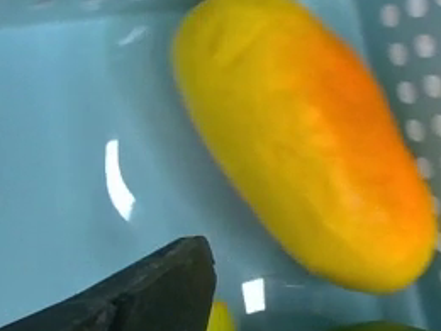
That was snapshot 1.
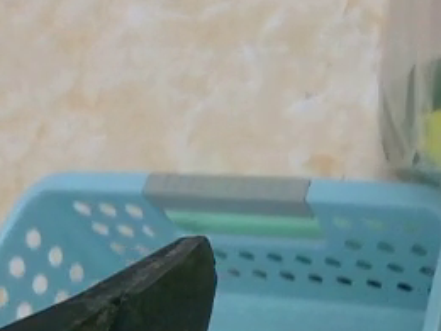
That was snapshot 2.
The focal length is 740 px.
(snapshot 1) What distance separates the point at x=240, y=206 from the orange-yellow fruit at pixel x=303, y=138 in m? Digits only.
0.053
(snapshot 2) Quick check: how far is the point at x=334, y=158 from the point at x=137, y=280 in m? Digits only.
0.297
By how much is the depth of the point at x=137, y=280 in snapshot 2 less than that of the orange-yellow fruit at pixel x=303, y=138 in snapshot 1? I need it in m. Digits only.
0.096
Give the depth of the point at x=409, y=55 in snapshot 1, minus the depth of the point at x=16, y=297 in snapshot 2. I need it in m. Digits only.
-0.100
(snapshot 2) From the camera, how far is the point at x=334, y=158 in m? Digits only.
0.410
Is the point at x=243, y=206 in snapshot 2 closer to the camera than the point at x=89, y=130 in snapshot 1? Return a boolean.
false
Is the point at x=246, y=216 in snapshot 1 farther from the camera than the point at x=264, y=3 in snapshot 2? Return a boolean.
false
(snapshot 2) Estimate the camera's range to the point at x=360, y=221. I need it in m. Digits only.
0.289
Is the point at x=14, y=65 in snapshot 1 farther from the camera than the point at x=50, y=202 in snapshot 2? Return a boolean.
false
